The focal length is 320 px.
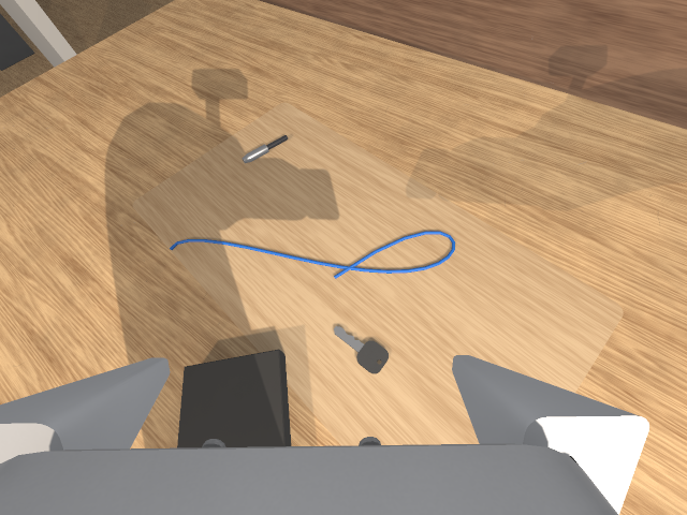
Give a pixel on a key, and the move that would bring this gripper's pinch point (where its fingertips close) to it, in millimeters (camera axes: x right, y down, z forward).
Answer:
[365, 351], offset (31, 38, 147)

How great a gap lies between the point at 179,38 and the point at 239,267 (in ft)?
1.646

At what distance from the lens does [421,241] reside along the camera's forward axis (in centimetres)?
32.4

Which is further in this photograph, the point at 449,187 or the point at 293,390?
the point at 449,187

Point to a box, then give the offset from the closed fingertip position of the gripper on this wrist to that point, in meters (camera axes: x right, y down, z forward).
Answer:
(236, 402), offset (-0.069, 0.069, 0.119)

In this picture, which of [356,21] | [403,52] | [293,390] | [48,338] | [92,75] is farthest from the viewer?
[356,21]

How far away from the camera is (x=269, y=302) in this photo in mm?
305

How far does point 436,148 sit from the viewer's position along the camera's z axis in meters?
0.386

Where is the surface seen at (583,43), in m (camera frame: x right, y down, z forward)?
(0.358, -0.320, 0.480)

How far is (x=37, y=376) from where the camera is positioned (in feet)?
0.945

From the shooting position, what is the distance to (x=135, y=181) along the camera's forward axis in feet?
1.311

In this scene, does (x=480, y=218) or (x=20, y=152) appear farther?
(x=20, y=152)

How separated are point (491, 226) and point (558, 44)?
0.392 m

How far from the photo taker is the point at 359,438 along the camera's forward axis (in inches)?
9.59

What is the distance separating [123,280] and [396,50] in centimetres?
48.7

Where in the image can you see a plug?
(263, 149)

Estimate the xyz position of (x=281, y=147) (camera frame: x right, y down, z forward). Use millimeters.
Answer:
(-78, -140, 408)

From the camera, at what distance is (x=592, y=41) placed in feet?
1.551

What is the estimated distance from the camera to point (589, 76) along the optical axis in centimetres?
50.5

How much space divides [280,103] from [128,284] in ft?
0.999
